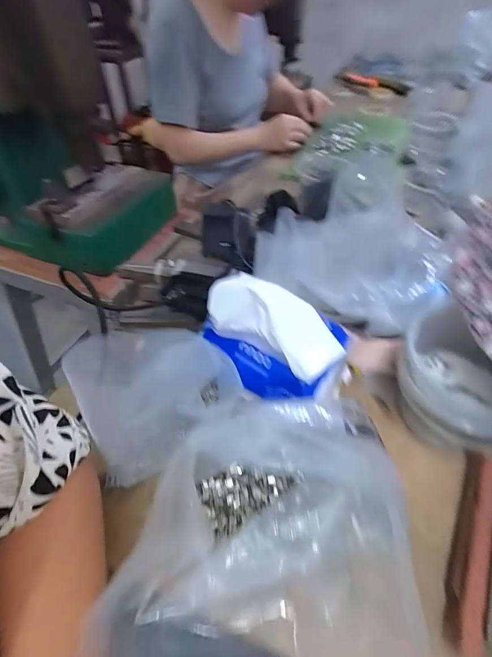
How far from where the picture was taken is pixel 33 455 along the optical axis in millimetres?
187

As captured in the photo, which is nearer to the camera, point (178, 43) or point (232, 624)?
point (232, 624)

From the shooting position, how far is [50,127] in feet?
1.452

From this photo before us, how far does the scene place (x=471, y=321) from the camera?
0.852 ft

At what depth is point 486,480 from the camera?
268 millimetres

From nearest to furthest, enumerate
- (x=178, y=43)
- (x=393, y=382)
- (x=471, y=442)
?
(x=471, y=442) < (x=393, y=382) < (x=178, y=43)

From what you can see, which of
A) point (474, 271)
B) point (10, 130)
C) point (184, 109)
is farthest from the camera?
point (184, 109)

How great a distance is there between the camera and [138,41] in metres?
1.783

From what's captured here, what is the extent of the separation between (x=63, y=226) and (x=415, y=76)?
4.938ft

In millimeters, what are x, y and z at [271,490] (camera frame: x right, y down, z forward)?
(21, 138, 270)

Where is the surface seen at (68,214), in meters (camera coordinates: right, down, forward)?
(-0.280, -0.178, 0.498)

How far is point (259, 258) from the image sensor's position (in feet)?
1.104

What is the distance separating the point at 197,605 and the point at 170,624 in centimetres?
1.7

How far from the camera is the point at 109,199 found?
56.0 centimetres

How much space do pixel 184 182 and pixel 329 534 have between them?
99.8 centimetres

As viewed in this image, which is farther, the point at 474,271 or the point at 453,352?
the point at 453,352

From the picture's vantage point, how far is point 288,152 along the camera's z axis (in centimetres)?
83.1

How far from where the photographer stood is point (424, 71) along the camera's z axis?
124.8 centimetres

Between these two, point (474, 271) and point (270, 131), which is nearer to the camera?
point (474, 271)

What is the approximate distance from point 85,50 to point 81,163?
0.568 feet

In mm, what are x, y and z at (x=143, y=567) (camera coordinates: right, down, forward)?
(-64, 150, 199)

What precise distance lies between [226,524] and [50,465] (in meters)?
0.142

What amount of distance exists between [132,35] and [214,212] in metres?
2.069
